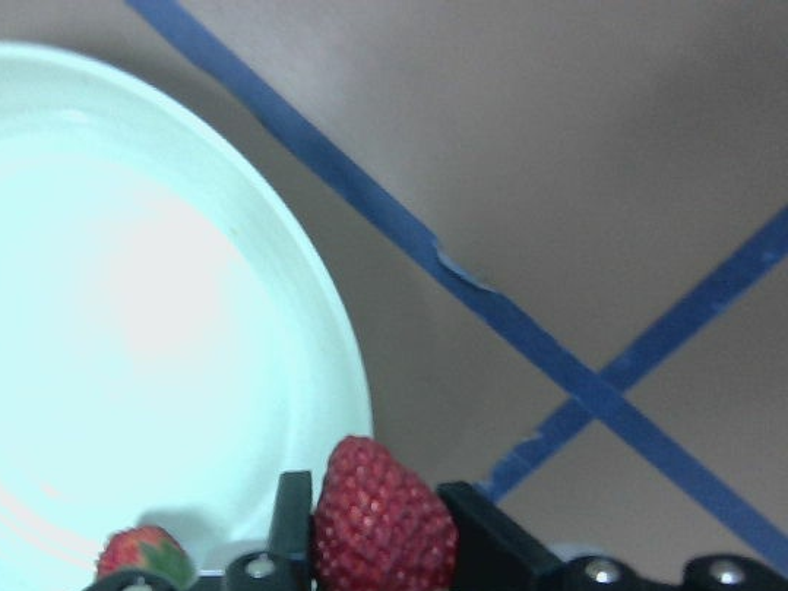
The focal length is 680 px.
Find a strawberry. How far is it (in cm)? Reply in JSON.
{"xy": [386, 537], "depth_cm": 12.7}
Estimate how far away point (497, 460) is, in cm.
21.4
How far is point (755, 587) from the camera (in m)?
0.102
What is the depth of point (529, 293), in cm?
19.4
